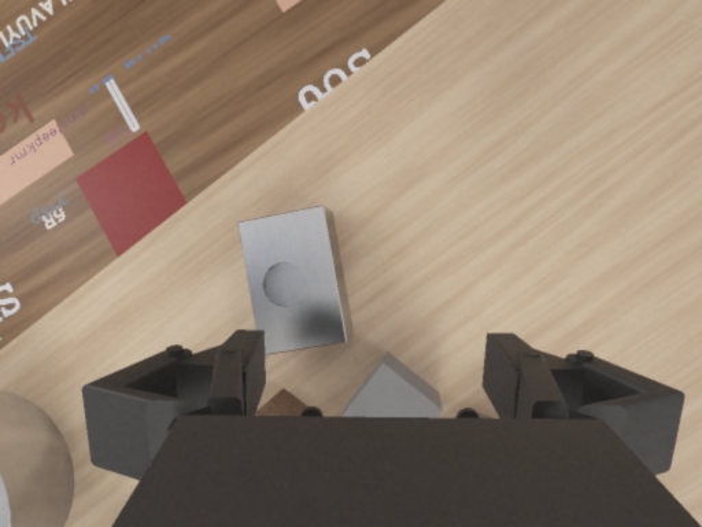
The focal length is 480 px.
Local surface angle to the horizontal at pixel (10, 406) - 86 degrees
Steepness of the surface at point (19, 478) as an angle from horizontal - 87 degrees
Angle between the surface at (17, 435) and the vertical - 3 degrees
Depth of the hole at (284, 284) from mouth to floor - 4 mm
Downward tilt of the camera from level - 82 degrees
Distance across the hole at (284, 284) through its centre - 21 mm
